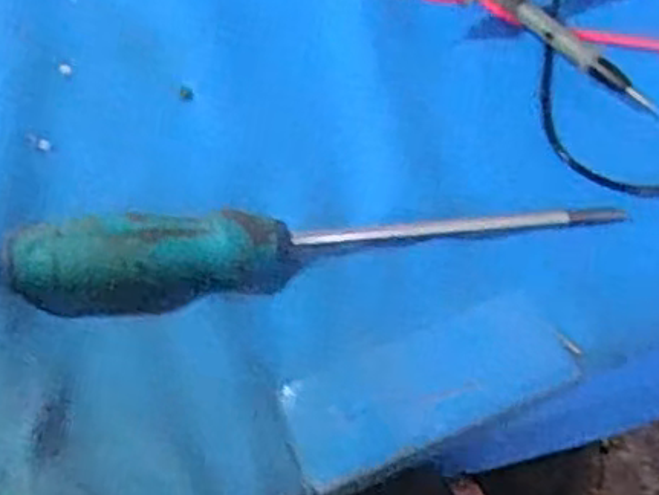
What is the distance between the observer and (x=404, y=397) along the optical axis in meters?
0.354

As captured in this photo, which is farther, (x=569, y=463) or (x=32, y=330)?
(x=569, y=463)

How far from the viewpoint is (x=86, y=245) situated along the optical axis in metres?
0.343

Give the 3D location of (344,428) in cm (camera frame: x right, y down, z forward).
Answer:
(0.6, 6.7, 34.7)

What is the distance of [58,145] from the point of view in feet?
1.296

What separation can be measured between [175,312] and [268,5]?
6.53 inches

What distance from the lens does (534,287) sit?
38.1cm

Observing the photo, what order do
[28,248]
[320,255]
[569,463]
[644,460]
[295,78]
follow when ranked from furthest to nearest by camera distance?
1. [644,460]
2. [569,463]
3. [295,78]
4. [320,255]
5. [28,248]

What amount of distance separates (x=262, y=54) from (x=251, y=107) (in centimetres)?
3.0

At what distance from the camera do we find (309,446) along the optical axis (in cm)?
34.3

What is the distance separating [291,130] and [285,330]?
95mm

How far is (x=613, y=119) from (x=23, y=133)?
10.25 inches

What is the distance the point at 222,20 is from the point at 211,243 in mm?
133

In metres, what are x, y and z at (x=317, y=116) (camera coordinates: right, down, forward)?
(-0.005, -0.058, 0.412)

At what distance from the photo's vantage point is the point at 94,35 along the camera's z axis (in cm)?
42.7

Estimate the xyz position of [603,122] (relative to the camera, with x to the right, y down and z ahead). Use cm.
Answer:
(12.3, -5.6, 42.4)

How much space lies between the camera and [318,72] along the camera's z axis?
0.425m

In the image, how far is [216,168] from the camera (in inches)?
15.66

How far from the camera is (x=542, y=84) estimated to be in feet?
1.422

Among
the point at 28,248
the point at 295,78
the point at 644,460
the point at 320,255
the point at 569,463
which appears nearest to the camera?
the point at 28,248

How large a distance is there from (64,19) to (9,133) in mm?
70

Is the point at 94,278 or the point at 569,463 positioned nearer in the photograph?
the point at 94,278
